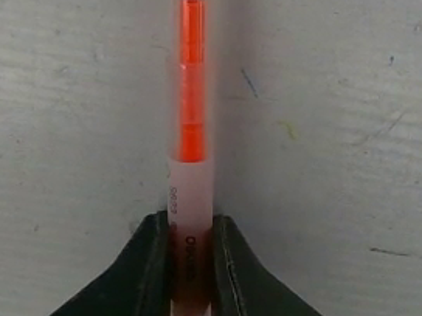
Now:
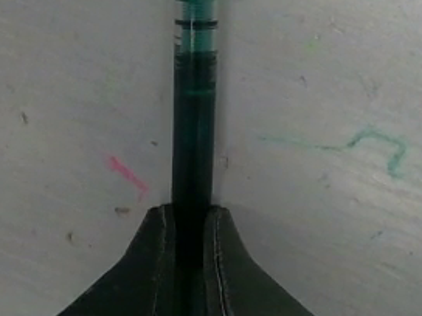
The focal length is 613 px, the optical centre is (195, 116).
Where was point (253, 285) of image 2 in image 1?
on the gripper
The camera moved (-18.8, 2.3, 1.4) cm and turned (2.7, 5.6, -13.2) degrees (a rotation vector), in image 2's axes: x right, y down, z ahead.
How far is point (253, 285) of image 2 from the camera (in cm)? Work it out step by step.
Same point in image 1: it moves with the camera, so can't triangulate
Depth by eye: about 10.0 cm
